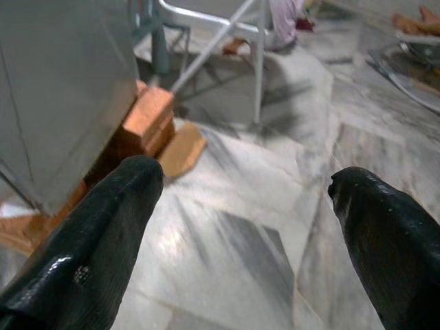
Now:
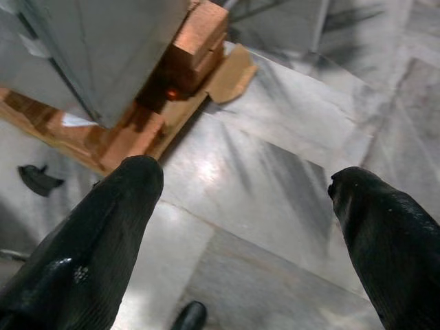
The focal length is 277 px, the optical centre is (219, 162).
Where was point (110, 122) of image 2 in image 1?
[52, 209]
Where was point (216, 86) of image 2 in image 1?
[167, 161]
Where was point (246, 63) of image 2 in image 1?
[196, 137]
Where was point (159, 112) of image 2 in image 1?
hidden
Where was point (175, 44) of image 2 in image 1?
[124, 126]
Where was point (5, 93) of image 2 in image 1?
out of view
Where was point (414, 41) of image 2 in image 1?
[340, 109]
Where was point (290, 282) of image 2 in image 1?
out of view
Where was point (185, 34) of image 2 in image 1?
[134, 116]
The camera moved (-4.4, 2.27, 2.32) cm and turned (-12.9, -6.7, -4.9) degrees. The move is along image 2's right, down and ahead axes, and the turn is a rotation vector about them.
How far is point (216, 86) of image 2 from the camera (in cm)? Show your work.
Match in image 1: (167, 161)
Lens distortion: small
With the camera's turn undone = (167, 161) rotated by (12.9, 6.7, 4.9) degrees = (202, 95)
Disparity in x = 202 - 216 = -14 px
Pixels from centre = 202 - 219 = -17 px
Depth = (focal length × move right - pixels from centre × move ahead) / disparity = (277 × (-4.4) - (-17) × 2.32) / (-14) = (-1218.8 - (-39.44)) / (-14) = -1179.36 / (-14) = 84.2 cm
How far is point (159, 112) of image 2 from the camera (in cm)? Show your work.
Match in image 1: hidden, so can't triangulate
Depth by eye ≈ 86.0 cm
